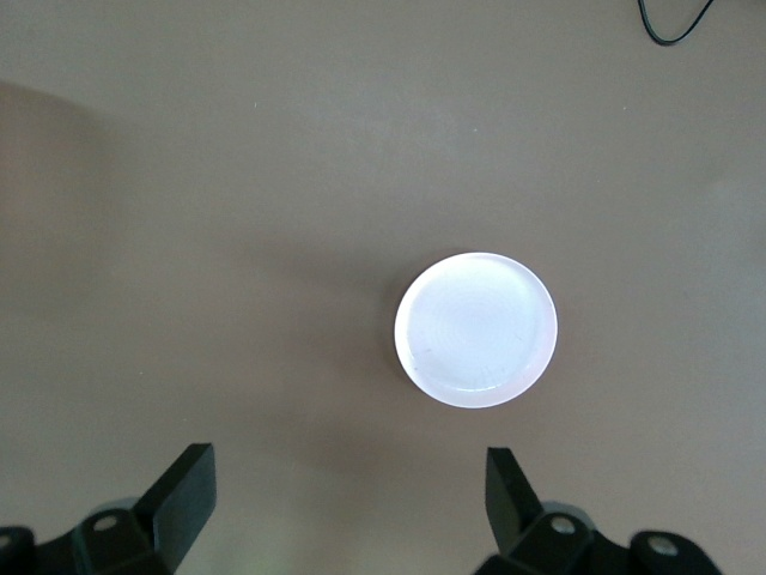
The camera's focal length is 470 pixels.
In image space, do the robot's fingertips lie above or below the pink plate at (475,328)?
below

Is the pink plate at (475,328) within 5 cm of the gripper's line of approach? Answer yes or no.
no

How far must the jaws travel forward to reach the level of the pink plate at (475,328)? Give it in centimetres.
37.7

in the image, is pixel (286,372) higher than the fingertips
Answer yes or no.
yes

